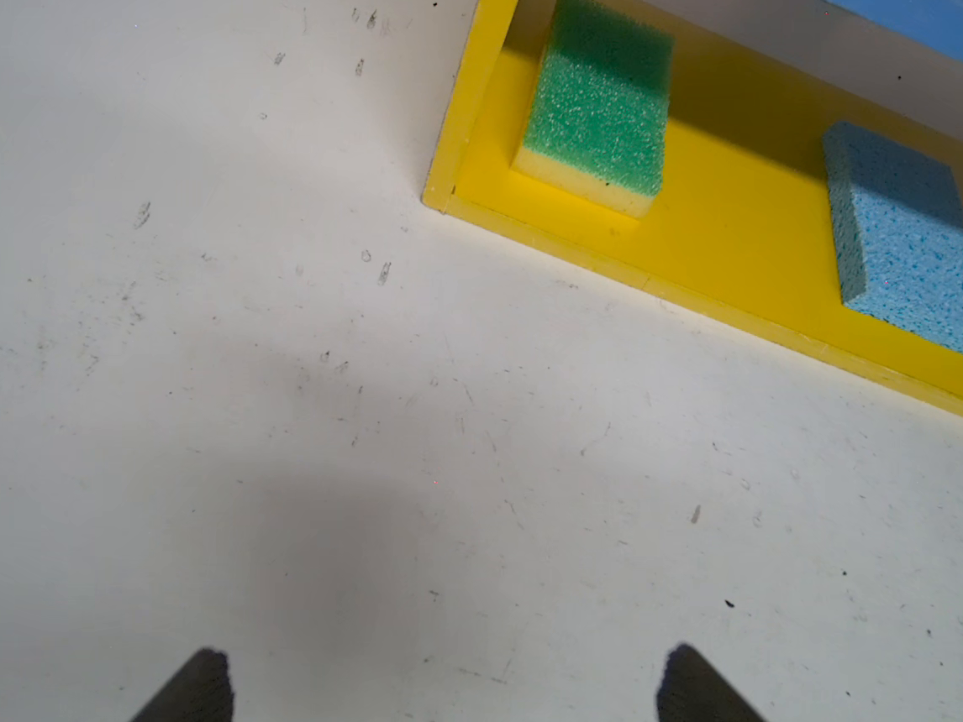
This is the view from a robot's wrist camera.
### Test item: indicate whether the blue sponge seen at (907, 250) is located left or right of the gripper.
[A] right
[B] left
A

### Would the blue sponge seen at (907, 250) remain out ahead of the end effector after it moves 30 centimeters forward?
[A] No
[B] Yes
A

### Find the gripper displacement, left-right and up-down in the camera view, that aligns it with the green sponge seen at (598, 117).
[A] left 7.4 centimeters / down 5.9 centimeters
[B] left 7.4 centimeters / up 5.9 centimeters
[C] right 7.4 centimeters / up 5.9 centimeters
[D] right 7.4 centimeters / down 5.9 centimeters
C

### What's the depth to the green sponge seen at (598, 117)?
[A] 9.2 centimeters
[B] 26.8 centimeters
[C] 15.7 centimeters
B

